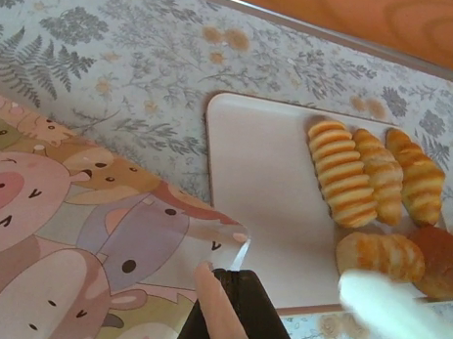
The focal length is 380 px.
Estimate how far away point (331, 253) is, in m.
0.468
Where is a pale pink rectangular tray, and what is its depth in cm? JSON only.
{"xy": [253, 187], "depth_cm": 45.9}
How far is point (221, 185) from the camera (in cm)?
44.0
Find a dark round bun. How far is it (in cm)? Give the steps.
Pixel: (440, 261)
Edges: (436, 228), (444, 300)
Size in pixels = sqrt((444 - 436)^2 + (300 - 228)^2) = 72 px
True size ≈ 9.2 cm
Depth = focal length * true size / size in pixels = 380 * 9.2 / 72 = 48.6 cm
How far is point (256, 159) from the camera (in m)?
0.478
